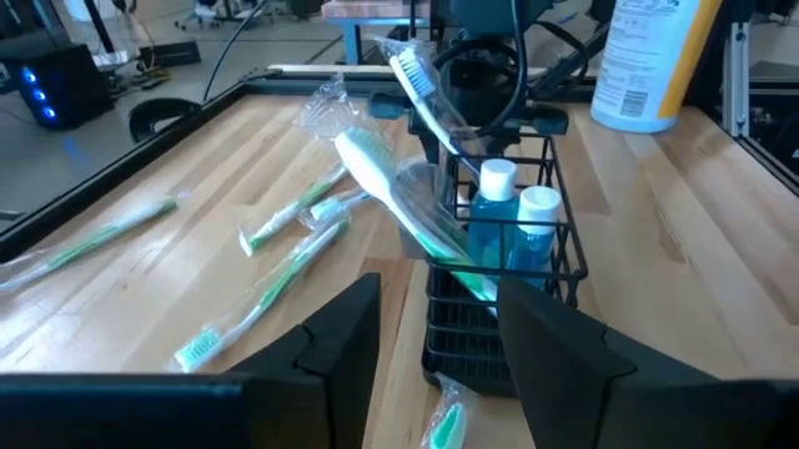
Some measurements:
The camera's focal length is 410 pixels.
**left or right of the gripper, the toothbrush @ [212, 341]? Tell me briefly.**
Horizontally, the toothbrush @ [212, 341] is offset from the gripper to the left.

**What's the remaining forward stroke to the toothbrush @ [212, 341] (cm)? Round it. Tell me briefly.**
The approach-axis offset between the TCP and the toothbrush @ [212, 341] is 13 centimeters.

